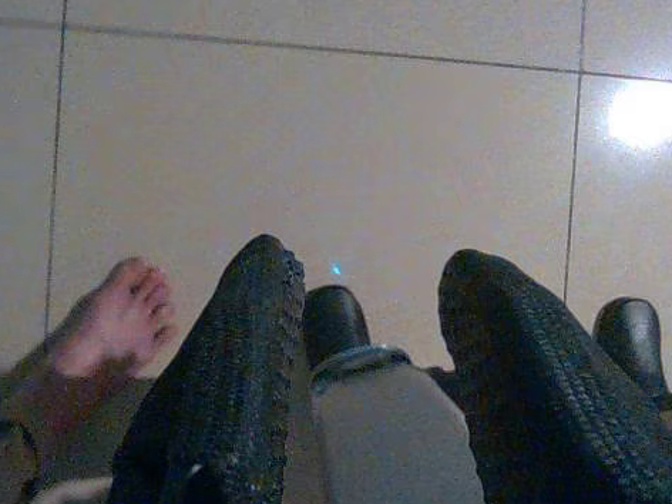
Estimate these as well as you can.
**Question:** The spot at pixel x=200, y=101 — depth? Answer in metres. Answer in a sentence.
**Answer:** In camera coordinates, the spot at pixel x=200, y=101 has a depth of 0.621 metres.

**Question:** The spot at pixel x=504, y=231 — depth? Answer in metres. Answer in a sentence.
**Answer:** In camera coordinates, the spot at pixel x=504, y=231 has a depth of 0.659 metres.

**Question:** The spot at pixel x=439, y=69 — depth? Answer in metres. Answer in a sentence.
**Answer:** In camera coordinates, the spot at pixel x=439, y=69 has a depth of 0.652 metres.

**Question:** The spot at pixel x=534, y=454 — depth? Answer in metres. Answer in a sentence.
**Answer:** In camera coordinates, the spot at pixel x=534, y=454 has a depth of 0.068 metres.

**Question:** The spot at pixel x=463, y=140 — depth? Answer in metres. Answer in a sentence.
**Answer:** In camera coordinates, the spot at pixel x=463, y=140 has a depth of 0.659 metres.

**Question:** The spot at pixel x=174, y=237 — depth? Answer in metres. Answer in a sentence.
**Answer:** In camera coordinates, the spot at pixel x=174, y=237 has a depth of 0.618 metres.

